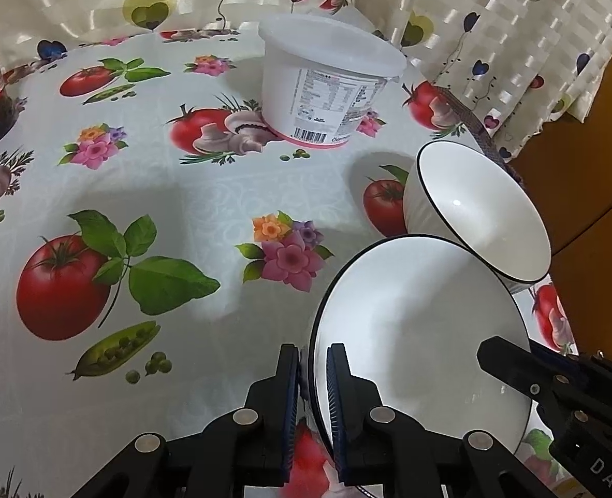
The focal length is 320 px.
Let me check the distance from the shallow plate located at column 414, row 339 to the point at column 528, row 304. (in cm)
15.8 centimeters
What distance separates the point at column 61, row 422 from the camera? (in cm)
10.8 centimeters
Answer this for the image: the point at column 442, row 474 closer to the camera than the point at column 311, row 205?
yes
Can you tell how far the shallow plate located at column 414, row 339 is from the camera? (in cm)
16.0 centimeters
Depth comparison between the point at column 226, row 26 and the point at column 351, row 102: which is farther?
the point at column 226, row 26
